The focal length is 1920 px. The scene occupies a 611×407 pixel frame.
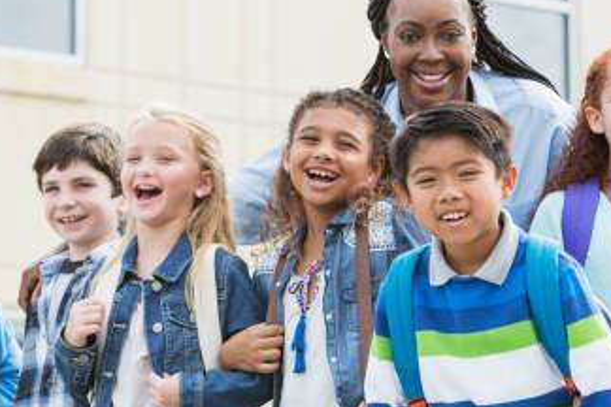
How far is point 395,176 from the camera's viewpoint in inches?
196

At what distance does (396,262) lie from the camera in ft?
16.1

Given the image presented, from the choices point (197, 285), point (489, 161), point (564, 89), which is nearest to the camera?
point (489, 161)

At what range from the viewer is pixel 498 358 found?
4.63 meters

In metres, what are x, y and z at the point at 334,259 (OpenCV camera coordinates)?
(0.08, 0.15, 5.32)

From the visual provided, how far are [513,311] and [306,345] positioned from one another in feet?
2.87

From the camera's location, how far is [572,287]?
15.1 feet

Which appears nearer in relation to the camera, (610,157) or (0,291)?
(610,157)

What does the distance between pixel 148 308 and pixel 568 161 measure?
130 centimetres

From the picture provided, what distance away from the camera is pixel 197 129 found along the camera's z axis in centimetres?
586

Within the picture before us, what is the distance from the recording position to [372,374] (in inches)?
191

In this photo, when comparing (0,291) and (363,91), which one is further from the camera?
(0,291)

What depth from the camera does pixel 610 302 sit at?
516cm

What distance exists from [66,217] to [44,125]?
17.1ft

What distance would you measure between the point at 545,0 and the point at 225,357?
8.94 meters

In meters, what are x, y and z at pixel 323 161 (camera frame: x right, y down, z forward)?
(0.05, -0.12, 5.41)

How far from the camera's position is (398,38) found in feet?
18.7

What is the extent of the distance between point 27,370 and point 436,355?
2018 millimetres

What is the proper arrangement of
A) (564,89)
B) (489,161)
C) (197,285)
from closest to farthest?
(489,161) < (197,285) < (564,89)

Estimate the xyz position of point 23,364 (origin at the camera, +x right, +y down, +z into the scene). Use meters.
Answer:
(-0.93, 0.53, 6.33)

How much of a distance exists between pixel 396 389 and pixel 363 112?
98 centimetres

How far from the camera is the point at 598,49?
46.2ft

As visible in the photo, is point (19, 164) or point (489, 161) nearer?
point (489, 161)
